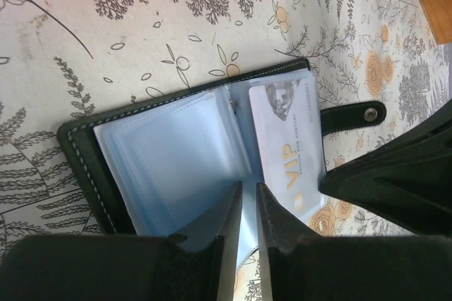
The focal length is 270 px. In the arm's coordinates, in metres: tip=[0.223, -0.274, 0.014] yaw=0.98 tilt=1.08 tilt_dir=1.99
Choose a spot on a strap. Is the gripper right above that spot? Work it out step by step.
Strap: at (358, 115)
Where the gripper would land: (246, 186)
Error right in the picture ≈ 0.106 m
Error up in the picture ≈ 0.046 m
Picture right, in the arm's axes = (cos(yaw), sin(yaw)) = (cos(0.98), sin(0.98)) = (0.557, 0.830)
Picture up, in the arm's axes = (-sin(yaw), cos(yaw)) = (-0.830, 0.557)
Move = error right · picture right + error up · picture up = 0.106 · (0.557, 0.830) + 0.046 · (-0.830, 0.557) = (0.021, 0.114) m
Target = tip + move = (0.223, -0.274) + (0.021, 0.114) = (0.244, -0.160) m
Distance to move = √(0.021² + 0.114²) = 0.116 m
Lined up (within 0.02 m)? 0.116 ≥ 0.02, so no
